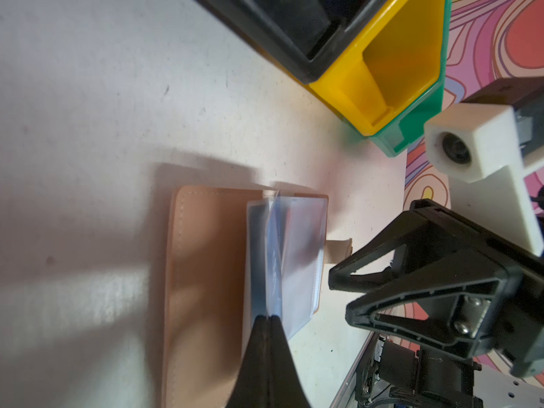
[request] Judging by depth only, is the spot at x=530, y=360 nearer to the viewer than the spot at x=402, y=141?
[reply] yes
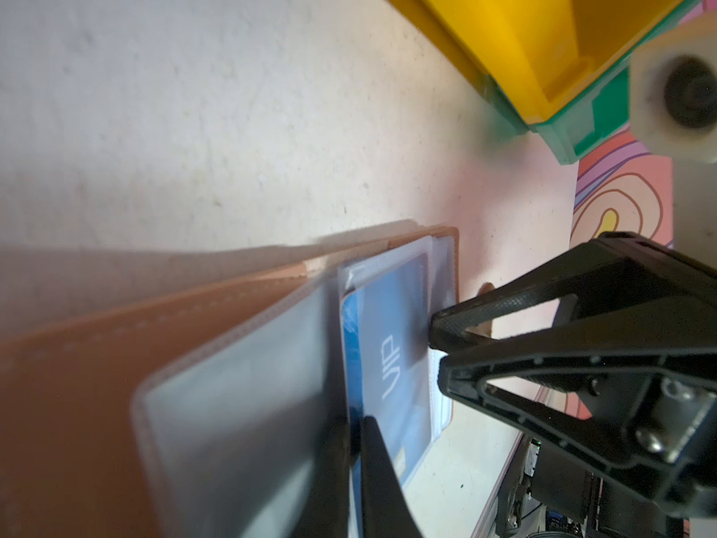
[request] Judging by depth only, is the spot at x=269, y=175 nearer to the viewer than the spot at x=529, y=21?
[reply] yes
